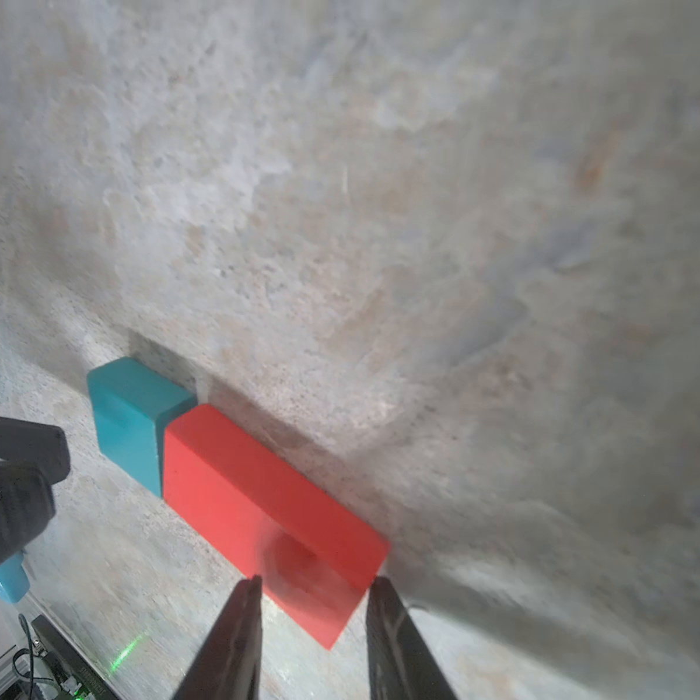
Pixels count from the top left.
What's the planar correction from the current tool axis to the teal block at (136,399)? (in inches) 2.0 left, 1.3 up
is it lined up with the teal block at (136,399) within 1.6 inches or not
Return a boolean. False
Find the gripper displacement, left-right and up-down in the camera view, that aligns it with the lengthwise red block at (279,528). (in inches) 0.3 left, 0.6 up
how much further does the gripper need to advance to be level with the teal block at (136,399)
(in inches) 1.2
